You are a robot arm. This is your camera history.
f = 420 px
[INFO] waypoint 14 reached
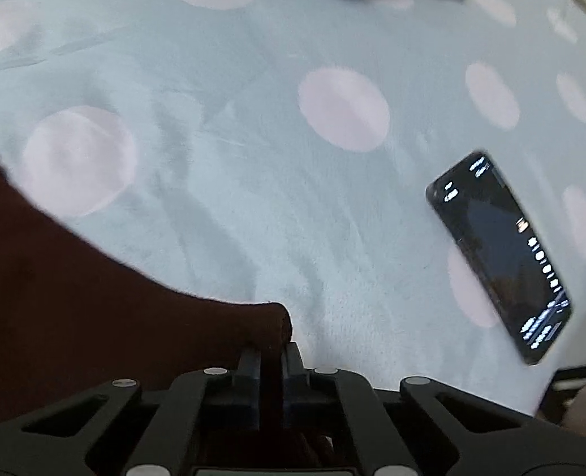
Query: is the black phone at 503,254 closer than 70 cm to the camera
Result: Yep
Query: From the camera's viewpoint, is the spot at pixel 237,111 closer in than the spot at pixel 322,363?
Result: Nope
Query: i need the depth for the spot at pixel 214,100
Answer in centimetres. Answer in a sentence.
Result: Relative to the camera, the spot at pixel 214,100 sits at a depth of 25.2 cm.
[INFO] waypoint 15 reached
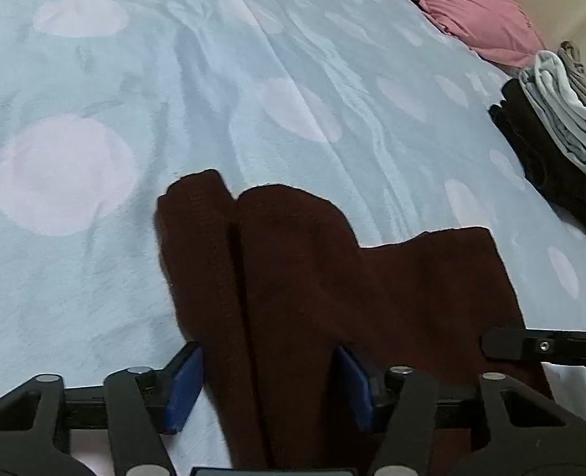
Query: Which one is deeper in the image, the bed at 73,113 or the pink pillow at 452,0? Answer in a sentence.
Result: Of the pink pillow at 452,0 and the bed at 73,113, the one sitting further away is the pink pillow.
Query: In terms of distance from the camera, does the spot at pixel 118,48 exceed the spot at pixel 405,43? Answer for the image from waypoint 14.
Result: Nope
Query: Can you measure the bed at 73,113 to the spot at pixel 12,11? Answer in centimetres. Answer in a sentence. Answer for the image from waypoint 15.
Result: Going straight from the bed at 73,113 to the spot at pixel 12,11 covers 12.4 cm.
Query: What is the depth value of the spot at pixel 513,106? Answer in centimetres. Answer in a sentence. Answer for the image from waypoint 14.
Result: Seen from the camera, the spot at pixel 513,106 lies at a depth of 35.6 cm.
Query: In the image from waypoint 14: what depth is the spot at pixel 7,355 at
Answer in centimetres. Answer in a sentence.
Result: The spot at pixel 7,355 appears at a camera distance of 16.2 cm.
